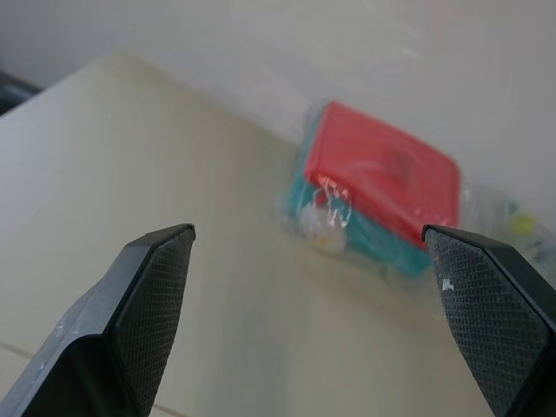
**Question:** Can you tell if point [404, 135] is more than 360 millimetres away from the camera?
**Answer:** Yep

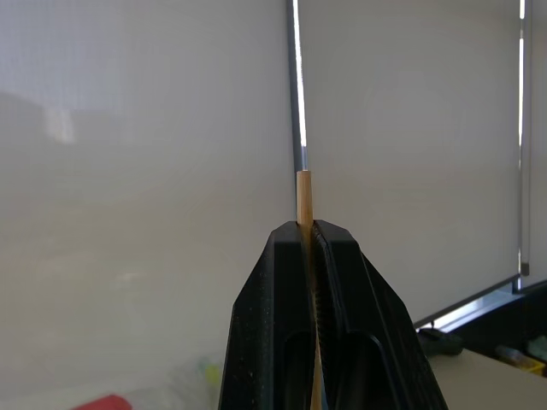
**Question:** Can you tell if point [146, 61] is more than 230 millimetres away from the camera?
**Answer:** Yep

